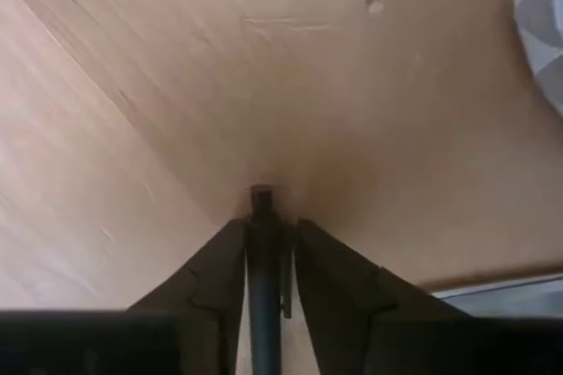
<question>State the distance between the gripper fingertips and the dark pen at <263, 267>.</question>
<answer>I estimate 1.6 centimeters.</answer>
